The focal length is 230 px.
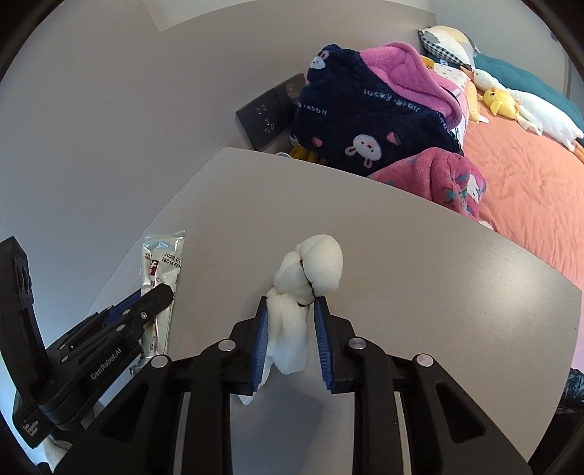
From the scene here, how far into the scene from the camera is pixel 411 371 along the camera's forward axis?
6.2cm

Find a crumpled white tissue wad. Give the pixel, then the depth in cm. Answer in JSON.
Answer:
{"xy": [318, 267], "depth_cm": 10.9}

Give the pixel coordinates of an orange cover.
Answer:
(529,175)

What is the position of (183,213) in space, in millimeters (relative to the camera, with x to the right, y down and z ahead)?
(-137, -40, 252)

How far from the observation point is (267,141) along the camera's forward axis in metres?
0.362

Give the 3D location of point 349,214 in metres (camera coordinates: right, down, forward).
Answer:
(0.046, -0.026, 0.178)

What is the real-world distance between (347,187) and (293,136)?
23.4cm

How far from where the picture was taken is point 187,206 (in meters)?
0.256

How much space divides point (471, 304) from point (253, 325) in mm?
139

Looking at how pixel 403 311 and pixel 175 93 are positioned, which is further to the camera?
pixel 175 93

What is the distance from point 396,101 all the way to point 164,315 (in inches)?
14.39

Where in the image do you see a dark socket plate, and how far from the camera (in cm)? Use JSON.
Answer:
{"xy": [264, 119], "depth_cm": 33.4}

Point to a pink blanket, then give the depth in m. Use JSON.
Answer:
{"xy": [438, 179], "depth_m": 0.204}

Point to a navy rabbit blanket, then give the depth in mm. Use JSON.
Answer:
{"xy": [358, 121], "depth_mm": 269}

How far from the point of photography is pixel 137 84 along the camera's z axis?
6.54 inches

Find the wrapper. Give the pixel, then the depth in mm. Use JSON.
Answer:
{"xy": [162, 256], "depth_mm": 171}

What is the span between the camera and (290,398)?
0.119 meters

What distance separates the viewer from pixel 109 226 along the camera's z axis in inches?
8.65

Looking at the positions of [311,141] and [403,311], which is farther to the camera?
[311,141]

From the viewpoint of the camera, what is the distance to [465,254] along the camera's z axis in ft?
0.423

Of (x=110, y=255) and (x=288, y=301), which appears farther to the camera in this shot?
(x=110, y=255)

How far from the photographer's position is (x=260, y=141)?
35.1 cm

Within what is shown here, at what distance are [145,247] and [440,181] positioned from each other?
0.309m
